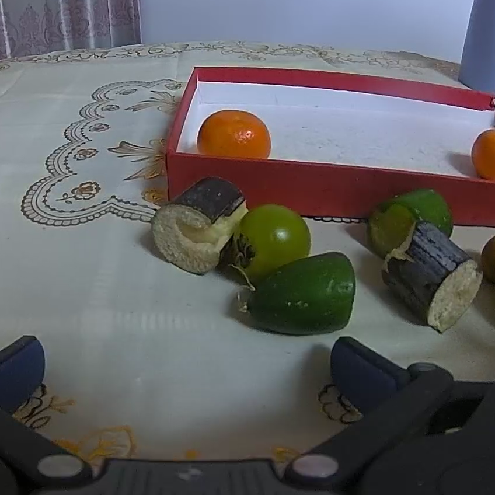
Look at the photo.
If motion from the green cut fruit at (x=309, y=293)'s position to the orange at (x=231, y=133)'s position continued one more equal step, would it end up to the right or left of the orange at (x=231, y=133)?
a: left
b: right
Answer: a
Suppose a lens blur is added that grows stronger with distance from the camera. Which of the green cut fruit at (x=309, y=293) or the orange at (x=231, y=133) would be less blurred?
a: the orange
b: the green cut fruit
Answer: b
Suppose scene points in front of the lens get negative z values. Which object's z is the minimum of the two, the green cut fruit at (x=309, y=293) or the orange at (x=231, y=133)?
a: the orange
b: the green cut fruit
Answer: a
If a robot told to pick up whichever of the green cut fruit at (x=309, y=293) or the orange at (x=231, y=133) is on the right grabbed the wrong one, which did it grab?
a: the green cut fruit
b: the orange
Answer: b
